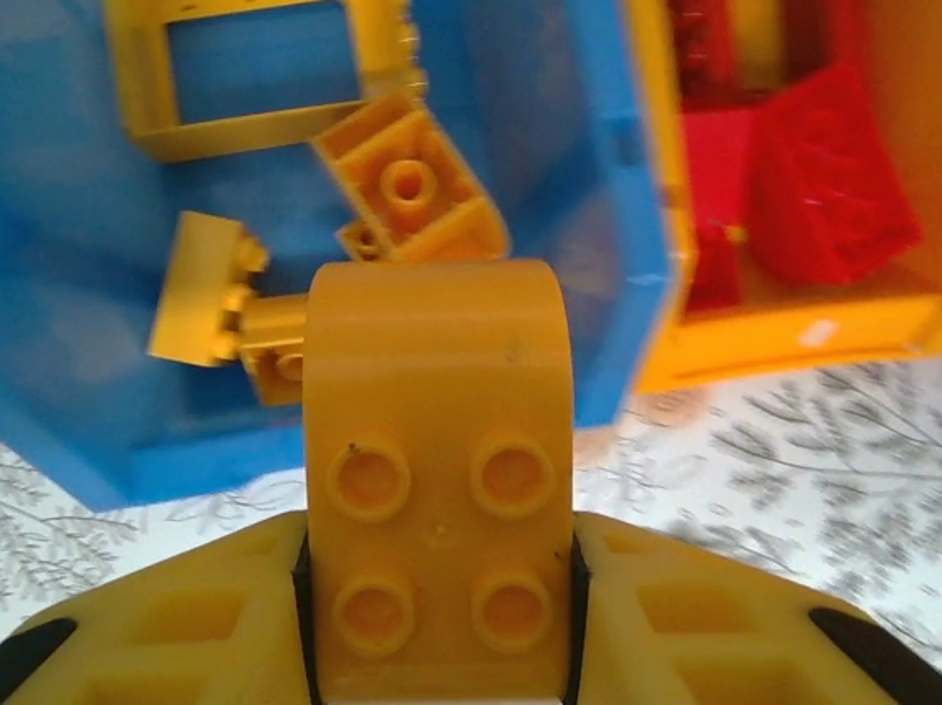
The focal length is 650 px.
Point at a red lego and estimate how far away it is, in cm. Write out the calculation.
Position in the image: (828, 215)
Opposite edges: (780, 95), (853, 281)
Size in pixels = √((853 - 780)² + (281 - 95)²) = 200 px
True size ≈ 6.5 cm
Distance from the camera = focal length · true size / size in pixels = 650 · 6.5 / 200 = 21.1 cm
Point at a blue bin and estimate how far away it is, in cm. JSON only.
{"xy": [48, 215], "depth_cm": 16.1}
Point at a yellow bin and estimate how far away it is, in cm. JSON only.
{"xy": [894, 315], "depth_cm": 21.0}
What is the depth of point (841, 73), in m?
0.200
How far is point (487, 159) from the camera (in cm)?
24.2
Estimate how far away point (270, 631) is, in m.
0.063
